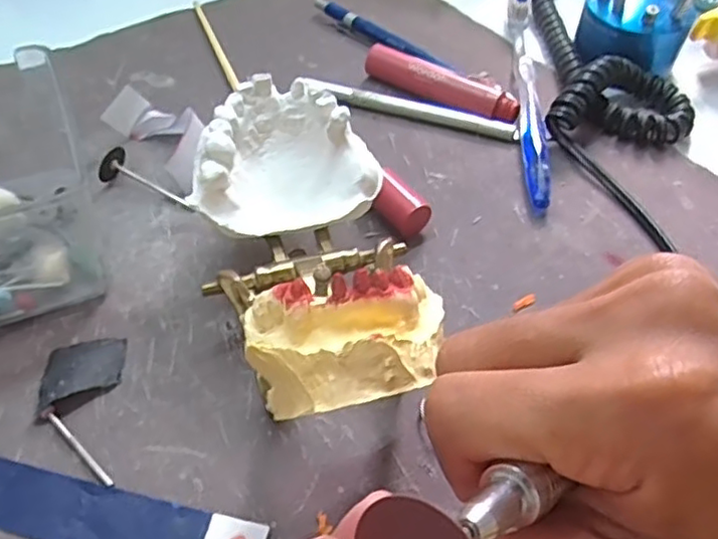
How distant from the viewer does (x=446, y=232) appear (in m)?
0.298

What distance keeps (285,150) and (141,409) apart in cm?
11.4

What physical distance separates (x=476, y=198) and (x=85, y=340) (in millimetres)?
181

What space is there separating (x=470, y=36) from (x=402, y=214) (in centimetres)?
17.5

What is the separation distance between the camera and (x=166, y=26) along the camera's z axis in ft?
1.292

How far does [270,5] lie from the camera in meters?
0.424

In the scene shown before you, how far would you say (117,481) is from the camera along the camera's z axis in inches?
8.62

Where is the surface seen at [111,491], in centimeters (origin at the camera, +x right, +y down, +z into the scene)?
(-8.1, 7.3, 21.7)

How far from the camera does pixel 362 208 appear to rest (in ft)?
0.828

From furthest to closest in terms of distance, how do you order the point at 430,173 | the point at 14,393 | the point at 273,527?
1. the point at 430,173
2. the point at 14,393
3. the point at 273,527

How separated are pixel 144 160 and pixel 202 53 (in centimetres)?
9.2

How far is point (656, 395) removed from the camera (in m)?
0.121

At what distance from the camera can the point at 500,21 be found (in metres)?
0.410

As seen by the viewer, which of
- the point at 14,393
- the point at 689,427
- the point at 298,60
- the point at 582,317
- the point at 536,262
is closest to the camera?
the point at 689,427

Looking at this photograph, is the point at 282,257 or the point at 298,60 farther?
the point at 298,60

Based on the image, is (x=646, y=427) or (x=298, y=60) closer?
(x=646, y=427)

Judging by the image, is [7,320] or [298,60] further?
[298,60]

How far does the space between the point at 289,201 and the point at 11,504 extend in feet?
0.461

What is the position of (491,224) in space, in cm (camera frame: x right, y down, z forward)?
(6.0, -2.0, 30.0)

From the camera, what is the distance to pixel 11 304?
0.252 meters

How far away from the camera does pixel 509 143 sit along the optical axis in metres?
0.337

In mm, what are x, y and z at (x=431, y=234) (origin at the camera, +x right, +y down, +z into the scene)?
(33, -16, 297)

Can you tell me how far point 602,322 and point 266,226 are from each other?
0.140 meters
